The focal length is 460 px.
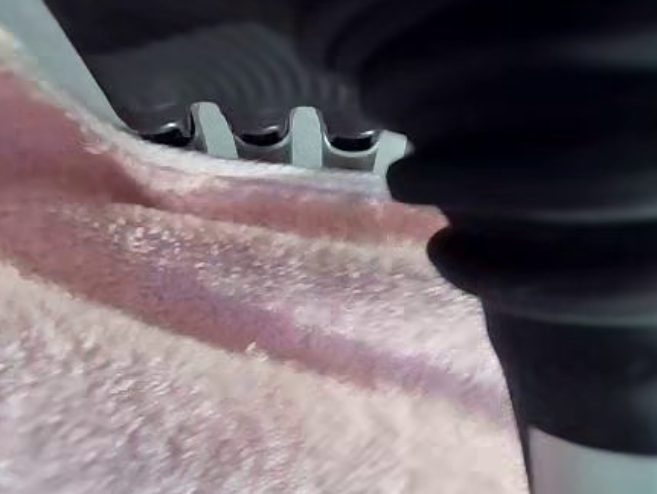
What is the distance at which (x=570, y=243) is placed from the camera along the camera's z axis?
0.066 meters

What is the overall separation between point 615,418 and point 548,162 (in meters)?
0.036

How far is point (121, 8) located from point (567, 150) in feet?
0.246

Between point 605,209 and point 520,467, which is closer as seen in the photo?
point 605,209

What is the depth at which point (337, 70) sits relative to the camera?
0.082m

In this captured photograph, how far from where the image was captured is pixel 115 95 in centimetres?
10.8

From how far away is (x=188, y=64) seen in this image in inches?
3.82

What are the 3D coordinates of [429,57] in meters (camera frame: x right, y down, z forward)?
(0.014, -0.026, 0.068)

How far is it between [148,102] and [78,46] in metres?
0.017

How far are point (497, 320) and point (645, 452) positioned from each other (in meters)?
0.027

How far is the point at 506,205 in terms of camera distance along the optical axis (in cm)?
6.6

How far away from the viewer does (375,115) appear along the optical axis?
7.8 centimetres

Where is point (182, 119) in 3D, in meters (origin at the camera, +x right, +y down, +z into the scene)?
(-0.035, -0.030, 0.112)

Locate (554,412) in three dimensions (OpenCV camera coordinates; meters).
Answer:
(0.034, 0.025, 0.068)

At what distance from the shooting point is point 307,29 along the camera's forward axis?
0.250ft

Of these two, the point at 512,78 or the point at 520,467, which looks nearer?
the point at 512,78

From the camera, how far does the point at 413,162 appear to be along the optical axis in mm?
77

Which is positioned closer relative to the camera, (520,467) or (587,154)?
(587,154)

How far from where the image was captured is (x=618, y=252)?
0.063 meters

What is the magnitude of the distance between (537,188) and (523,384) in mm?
33
